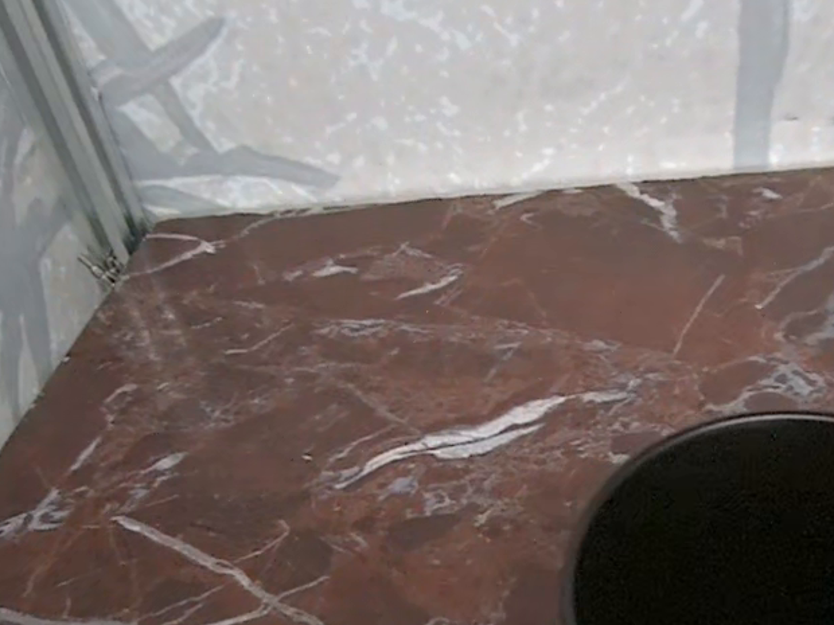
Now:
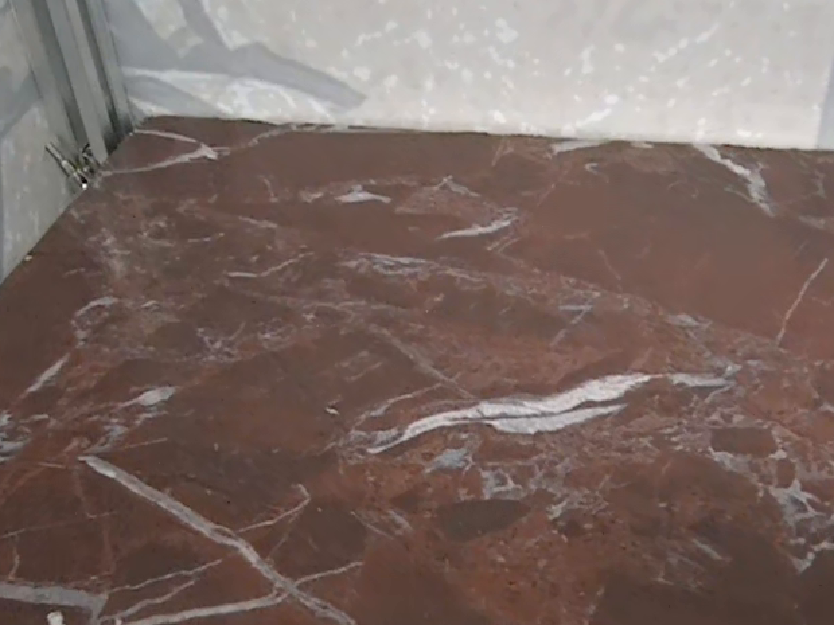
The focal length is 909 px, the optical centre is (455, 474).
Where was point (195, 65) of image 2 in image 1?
[194, 170]
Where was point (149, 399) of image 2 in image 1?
[165, 465]
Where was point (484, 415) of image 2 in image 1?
[428, 447]
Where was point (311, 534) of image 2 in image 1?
[290, 558]
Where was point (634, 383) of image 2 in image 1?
[551, 405]
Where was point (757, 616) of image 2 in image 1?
hidden
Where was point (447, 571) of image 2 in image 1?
[394, 576]
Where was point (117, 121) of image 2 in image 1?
[134, 226]
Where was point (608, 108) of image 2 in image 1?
[547, 159]
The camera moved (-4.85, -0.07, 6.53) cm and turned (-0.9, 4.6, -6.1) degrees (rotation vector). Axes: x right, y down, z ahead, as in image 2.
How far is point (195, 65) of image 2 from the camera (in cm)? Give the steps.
Match in image 1: (194, 170)
Lens distortion: small, but non-square pixels can throw off triangulation
Depth by eye: about 48.6 cm
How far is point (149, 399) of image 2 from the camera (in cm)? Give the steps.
Match in image 1: (165, 465)
Lens distortion: small
Corrected for the turn = (165, 465) rotated by (0.9, -4.6, 6.1) degrees = (86, 415)
Shift in x = 86 - 149 = -63 px
Pixels from centre = 86 - 455 = -369 px
Depth = (focal length * move right - pixels from centre * move ahead) / shift = (909 * (-4.85) - (-369) * 6.53) / (-63) = (-4408.65 - (-2409.57)) / (-63) = -1999.08 / (-63) = 31.7 cm
